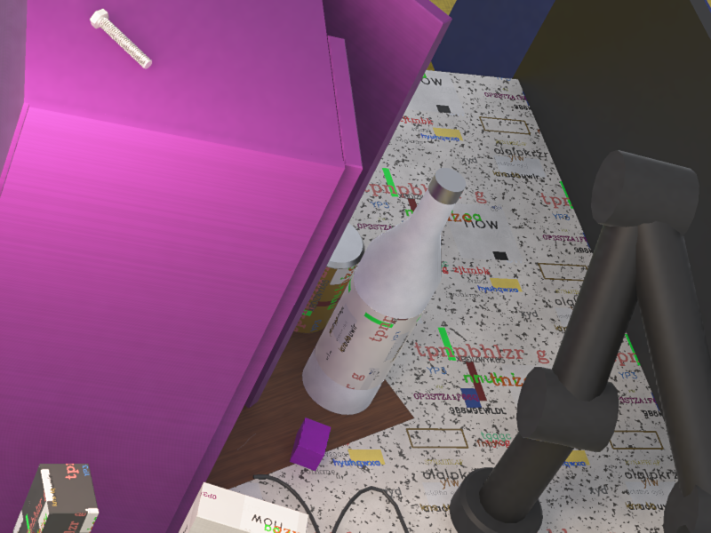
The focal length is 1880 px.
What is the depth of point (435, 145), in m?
2.212
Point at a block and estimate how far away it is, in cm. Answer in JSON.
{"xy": [310, 444], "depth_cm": 179.7}
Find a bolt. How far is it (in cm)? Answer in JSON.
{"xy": [119, 37], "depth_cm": 132.9}
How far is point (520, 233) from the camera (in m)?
2.159
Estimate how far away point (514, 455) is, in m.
1.758
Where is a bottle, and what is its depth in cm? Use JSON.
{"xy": [382, 304], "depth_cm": 176.2}
